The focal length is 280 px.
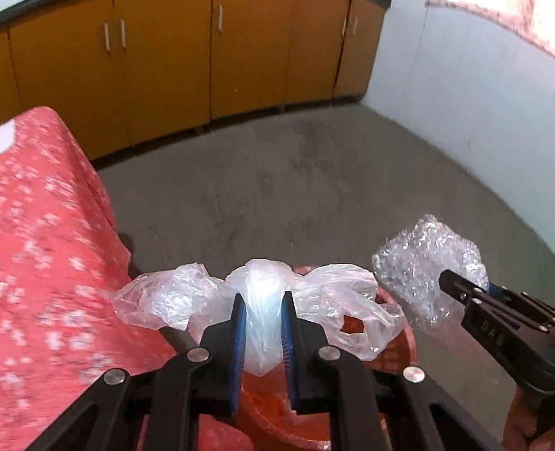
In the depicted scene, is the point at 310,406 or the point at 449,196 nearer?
the point at 310,406

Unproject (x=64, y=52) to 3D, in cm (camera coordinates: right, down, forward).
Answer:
(-68.0, -57.2, 55.1)

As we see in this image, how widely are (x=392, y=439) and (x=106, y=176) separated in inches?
44.99

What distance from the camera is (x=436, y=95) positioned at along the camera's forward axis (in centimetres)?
129.4

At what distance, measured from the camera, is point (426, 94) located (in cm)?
134.3

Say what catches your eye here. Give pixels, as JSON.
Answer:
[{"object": "red basin", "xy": [291, 424]}, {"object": "red flowered cloth", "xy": [20, 277]}, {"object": "crumpled clear plastic bag", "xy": [336, 294]}]

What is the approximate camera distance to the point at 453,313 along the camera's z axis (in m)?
0.152

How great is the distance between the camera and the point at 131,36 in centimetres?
67.7

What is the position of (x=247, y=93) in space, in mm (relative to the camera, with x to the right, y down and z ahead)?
(-133, -607, 1155)

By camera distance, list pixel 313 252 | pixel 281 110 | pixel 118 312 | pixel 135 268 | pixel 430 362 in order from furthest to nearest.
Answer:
1. pixel 281 110
2. pixel 313 252
3. pixel 135 268
4. pixel 430 362
5. pixel 118 312

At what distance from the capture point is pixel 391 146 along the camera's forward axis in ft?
4.303

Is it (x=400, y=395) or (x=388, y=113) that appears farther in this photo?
(x=388, y=113)

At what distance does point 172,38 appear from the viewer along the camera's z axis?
0.778 meters

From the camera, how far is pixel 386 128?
4.907 feet

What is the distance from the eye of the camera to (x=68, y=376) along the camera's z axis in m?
0.066

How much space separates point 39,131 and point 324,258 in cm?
71.0

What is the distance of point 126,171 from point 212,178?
0.361 meters

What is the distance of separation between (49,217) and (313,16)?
1.394m
